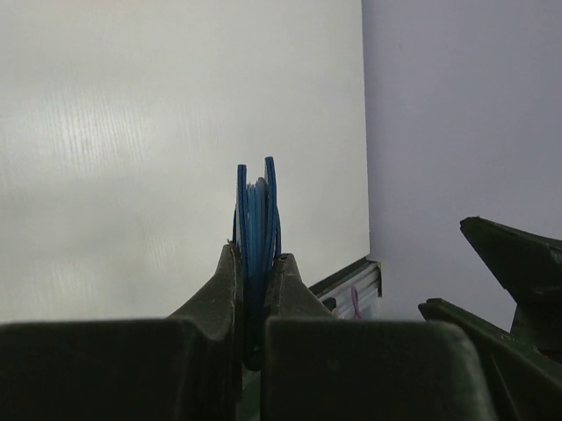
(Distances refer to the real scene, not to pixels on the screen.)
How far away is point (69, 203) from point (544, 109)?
2.367 feet

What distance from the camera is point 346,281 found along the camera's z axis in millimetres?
738

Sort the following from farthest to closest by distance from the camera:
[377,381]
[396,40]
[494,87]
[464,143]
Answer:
[396,40], [464,143], [494,87], [377,381]

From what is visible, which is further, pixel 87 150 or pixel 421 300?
pixel 421 300

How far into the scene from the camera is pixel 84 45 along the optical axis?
1.067ft

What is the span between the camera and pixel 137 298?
0.38 m

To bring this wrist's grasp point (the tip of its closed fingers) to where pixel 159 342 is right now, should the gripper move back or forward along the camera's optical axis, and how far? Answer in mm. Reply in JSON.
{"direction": "back", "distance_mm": 117}

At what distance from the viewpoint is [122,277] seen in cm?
36.7

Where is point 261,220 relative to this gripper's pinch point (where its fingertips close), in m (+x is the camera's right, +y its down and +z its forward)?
(-0.002, -0.017, -0.024)

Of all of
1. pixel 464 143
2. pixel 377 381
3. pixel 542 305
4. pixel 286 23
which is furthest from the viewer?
pixel 464 143

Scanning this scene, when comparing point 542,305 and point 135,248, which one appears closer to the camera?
point 542,305

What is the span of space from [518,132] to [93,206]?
68.5cm

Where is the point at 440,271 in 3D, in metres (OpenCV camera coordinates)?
(0.343, 0.124, 0.746)

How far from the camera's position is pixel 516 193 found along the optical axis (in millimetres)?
630

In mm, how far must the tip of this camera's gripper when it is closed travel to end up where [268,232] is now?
29

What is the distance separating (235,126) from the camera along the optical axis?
47.6 centimetres

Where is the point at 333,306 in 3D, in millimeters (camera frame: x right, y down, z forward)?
(100, 183, 685)

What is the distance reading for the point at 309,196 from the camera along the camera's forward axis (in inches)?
24.30

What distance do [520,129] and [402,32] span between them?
30.3cm

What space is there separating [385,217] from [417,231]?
0.08 metres

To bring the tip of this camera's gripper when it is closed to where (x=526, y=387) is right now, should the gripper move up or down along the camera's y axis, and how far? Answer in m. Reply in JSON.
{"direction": "down", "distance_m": 0.060}

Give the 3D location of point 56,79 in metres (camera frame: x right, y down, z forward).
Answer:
(-0.206, -0.123, 0.309)

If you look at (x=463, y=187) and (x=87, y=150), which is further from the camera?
(x=463, y=187)

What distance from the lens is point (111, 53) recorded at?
34.5 centimetres

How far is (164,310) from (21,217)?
0.18 m

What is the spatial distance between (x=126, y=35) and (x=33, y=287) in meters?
0.26

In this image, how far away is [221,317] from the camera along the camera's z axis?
76mm
